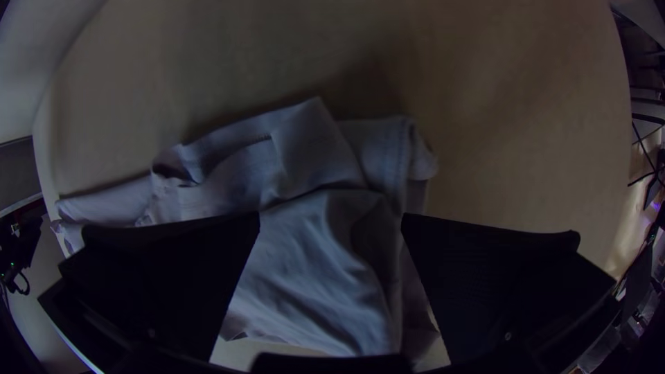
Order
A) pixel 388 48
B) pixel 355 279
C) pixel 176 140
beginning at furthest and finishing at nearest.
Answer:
pixel 176 140
pixel 388 48
pixel 355 279

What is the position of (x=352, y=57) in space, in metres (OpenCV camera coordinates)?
(0.012, -0.056, 0.125)

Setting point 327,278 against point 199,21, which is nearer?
point 327,278

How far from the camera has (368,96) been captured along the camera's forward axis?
129 mm

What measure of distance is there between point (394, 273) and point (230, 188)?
10.3 centimetres

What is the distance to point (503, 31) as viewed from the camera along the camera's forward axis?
108 mm

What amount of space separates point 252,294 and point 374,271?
74 millimetres

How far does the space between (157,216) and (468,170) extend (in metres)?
0.23

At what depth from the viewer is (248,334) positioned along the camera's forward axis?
15.0cm

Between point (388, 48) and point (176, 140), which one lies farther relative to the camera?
point (176, 140)

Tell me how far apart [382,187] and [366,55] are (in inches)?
2.92

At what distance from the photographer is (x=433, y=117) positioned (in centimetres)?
12.7

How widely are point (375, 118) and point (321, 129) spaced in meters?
0.04

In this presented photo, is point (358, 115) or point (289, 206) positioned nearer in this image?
point (289, 206)

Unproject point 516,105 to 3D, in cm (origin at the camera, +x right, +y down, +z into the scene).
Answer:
(12.0, -3.4, 11.7)

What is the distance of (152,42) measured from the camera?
0.14m

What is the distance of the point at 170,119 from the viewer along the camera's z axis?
0.14 metres

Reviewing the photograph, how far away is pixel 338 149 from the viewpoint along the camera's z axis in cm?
10.3

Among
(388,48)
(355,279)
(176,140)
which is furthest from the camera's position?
(176,140)

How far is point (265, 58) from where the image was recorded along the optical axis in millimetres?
130

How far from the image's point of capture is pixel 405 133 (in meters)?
0.10

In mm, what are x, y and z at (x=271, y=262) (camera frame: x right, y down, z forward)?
(-31, 54, 112)

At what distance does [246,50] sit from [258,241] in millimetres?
112
